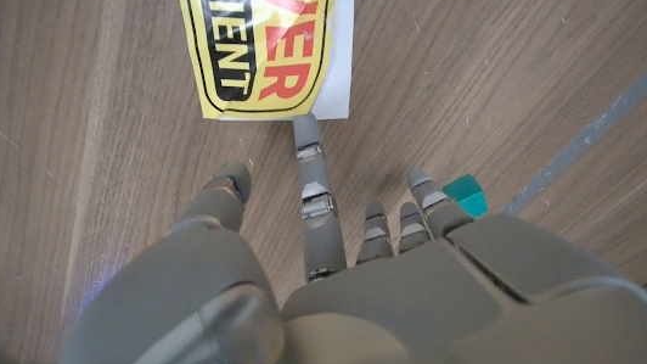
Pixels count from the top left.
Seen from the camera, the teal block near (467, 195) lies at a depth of 22.7 centimeters.
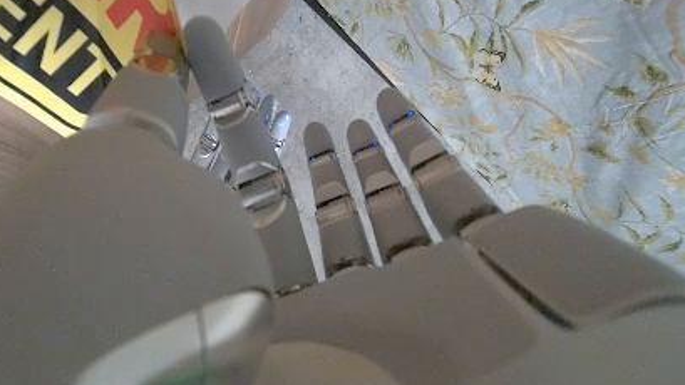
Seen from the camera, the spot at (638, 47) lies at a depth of 47.2 centimeters.
